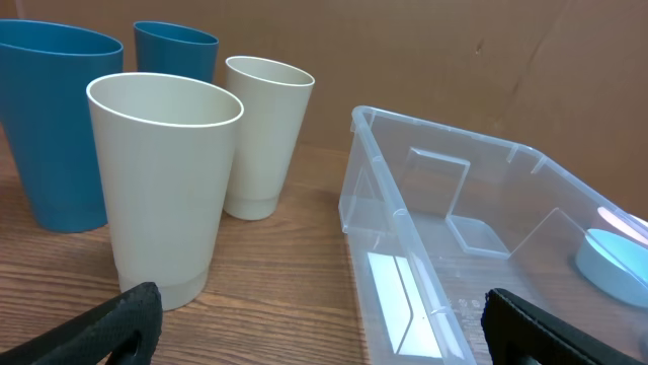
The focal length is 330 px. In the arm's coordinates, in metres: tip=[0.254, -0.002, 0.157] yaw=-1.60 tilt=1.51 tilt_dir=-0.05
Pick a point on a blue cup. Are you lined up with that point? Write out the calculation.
Blue cup: at (57, 56)
Spot straight below the gripper: below the picture
Error right in the picture ≈ -0.186 m
Error up in the picture ≈ 0.169 m
Picture right, in the arm's axes = (cos(yaw), sin(yaw)) = (cos(-1.60), sin(-1.60)) = (-0.029, -1.000)
Picture up, in the arm's axes = (-sin(yaw), cos(yaw)) = (1.000, -0.029)
Move = error right × picture right + error up × picture up = -0.186 × (-0.029, -1.000) + 0.169 × (1.000, -0.029) = (0.174, 0.181) m
New position = tip + move = (0.254, -0.002) + (0.174, 0.181) = (0.428, 0.179) m
Distance to move = √(0.174² + 0.181²) = 0.251 m
Lined up (within 0.02 m)? 0.251 ≥ 0.02, so no
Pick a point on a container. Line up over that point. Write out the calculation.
Container: at (469, 214)
Spot straight below the gripper: below the picture
Error right in the picture ≈ 0.261 m
Error up in the picture ≈ 0.336 m
Picture right, in the arm's axes = (cos(yaw), sin(yaw)) = (cos(-1.60), sin(-1.60)) = (-0.029, -1.000)
Picture up, in the arm's axes = (-sin(yaw), cos(yaw)) = (1.000, -0.029)
Move = error right × picture right + error up × picture up = 0.261 × (-0.029, -1.000) + 0.336 × (1.000, -0.029) = (0.328, -0.271) m
New position = tip + move = (0.254, -0.002) + (0.328, -0.271) = (0.582, -0.273) m
Distance to move = √(0.328² + (-0.271)²) = 0.425 m
Lined up before the move (within 0.02 m)? 0.425 ≥ 0.02, so no
